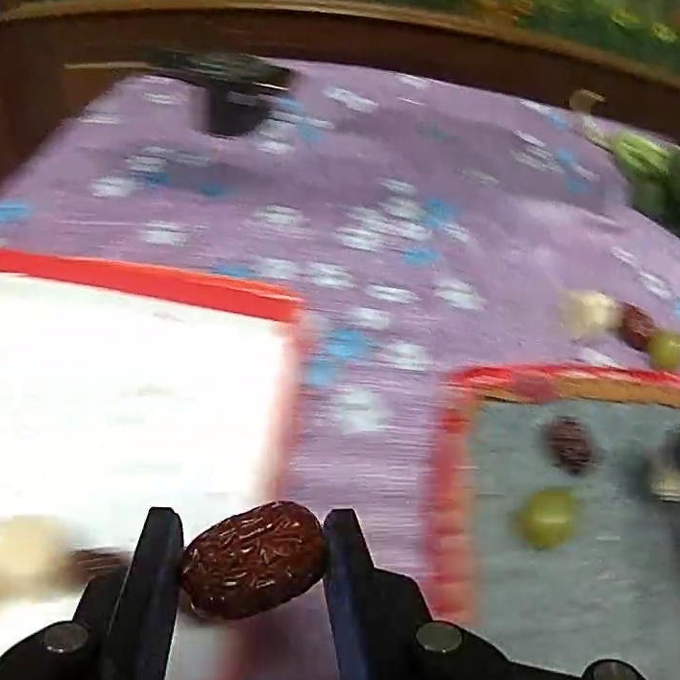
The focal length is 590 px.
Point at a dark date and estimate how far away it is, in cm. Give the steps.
Pixel: (260, 555)
Edges: (236, 514), (271, 608)
Span in the image = √((271 − 236)² + (608 − 514)²) = 100 px
True span ≈ 2.0 cm
Depth = focal length × true span / span in the image = 590 × 2.0 / 100 = 11.8 cm
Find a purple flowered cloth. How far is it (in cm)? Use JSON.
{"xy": [431, 217], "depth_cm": 38.5}
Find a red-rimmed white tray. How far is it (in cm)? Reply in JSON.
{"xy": [79, 391], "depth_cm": 26.3}
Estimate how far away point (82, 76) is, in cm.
121.6
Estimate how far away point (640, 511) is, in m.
0.215
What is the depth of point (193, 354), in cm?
28.1
